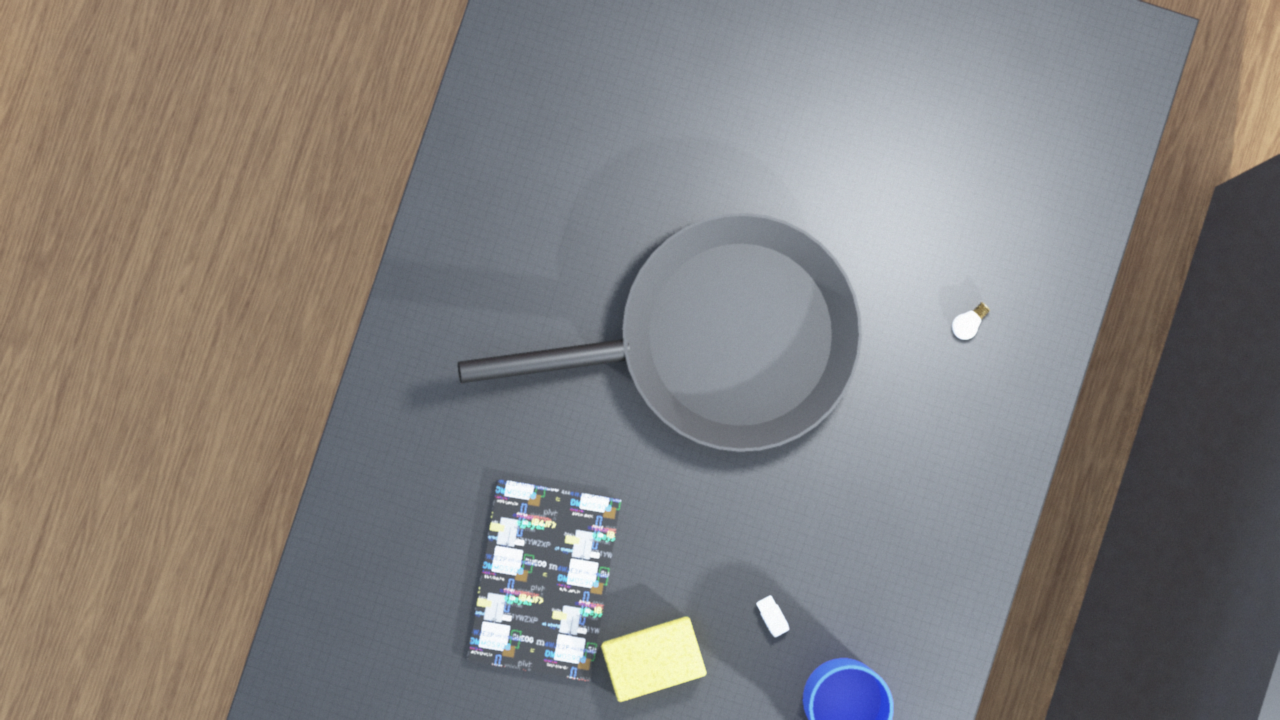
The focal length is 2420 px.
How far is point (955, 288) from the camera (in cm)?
248.0
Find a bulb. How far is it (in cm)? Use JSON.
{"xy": [969, 321], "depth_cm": 245.4}
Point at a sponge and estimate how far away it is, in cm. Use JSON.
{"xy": [653, 658], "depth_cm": 242.5}
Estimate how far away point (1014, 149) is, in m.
2.487
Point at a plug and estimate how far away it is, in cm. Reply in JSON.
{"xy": [772, 616], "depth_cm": 244.8}
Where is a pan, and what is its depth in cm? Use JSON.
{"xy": [726, 334], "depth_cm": 247.3}
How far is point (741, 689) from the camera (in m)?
2.459
